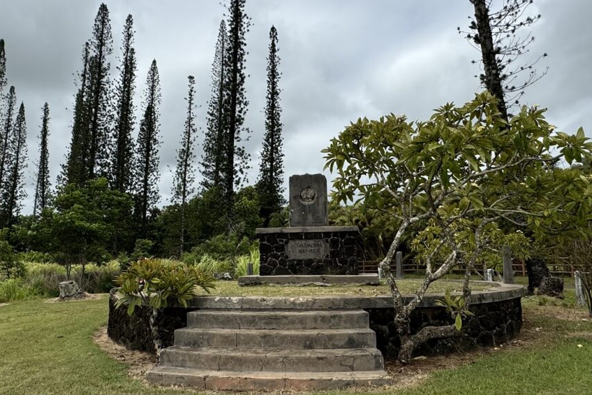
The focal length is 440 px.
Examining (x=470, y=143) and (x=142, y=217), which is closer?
(x=470, y=143)

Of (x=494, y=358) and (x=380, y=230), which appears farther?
(x=380, y=230)

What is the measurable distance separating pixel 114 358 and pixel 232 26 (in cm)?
1704

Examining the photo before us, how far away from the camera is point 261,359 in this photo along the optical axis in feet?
12.4

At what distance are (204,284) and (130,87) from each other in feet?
68.9

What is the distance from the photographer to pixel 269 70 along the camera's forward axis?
24.4m

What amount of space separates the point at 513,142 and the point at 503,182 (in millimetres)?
1207

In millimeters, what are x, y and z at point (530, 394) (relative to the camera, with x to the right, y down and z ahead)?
(1721, 1442, 3270)

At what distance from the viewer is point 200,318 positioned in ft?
14.8

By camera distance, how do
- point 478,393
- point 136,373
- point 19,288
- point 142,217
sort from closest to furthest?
point 478,393 < point 136,373 < point 19,288 < point 142,217

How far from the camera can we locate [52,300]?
10.8 meters

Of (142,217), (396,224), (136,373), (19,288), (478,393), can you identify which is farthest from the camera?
(142,217)

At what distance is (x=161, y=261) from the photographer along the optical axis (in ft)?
16.7

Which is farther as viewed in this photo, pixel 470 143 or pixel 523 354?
pixel 523 354

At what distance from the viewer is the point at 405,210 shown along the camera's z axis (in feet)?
14.7

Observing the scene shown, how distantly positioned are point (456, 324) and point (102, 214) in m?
12.3

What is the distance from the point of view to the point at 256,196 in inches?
929

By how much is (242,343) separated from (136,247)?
1326 cm

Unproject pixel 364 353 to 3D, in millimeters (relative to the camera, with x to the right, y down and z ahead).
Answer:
(591, 1353, 3851)

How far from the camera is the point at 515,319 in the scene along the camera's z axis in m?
5.58

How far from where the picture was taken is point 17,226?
1417 cm

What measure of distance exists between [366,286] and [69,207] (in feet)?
35.1

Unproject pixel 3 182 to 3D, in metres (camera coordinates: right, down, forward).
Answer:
(-17.50, -0.88, 25.94)
